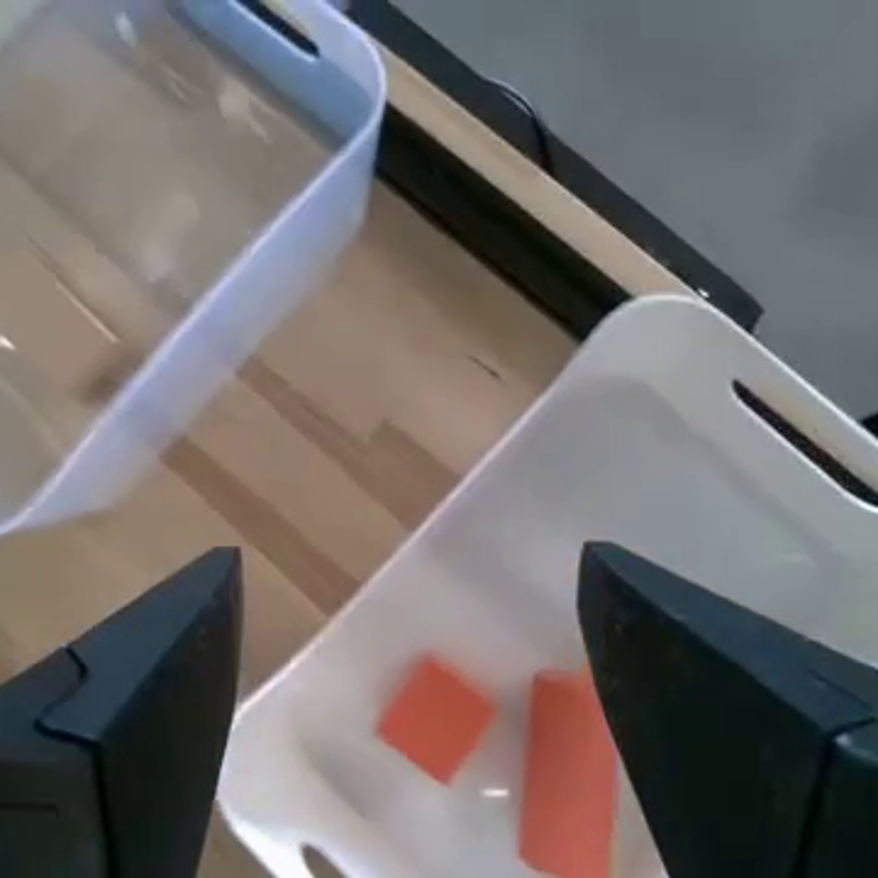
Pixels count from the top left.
If the arm reached for the image centre instead of the white bin at (640, 464), which way would it be off from the white bin at (640, 464), right or left?
left
Does moving the white bin at (640, 464) to the image centre require increasing its x-coordinate?
no
